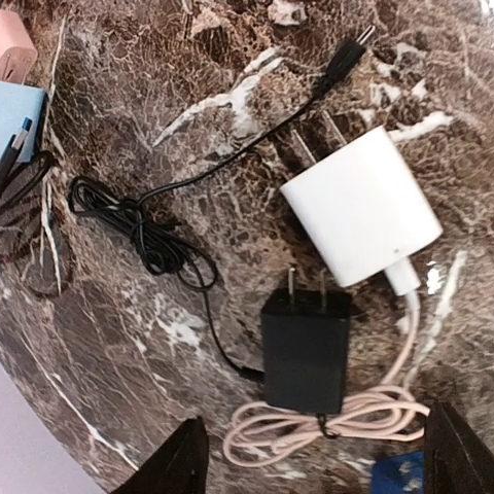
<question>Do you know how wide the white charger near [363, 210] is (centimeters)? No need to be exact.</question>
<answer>4 centimetres</answer>
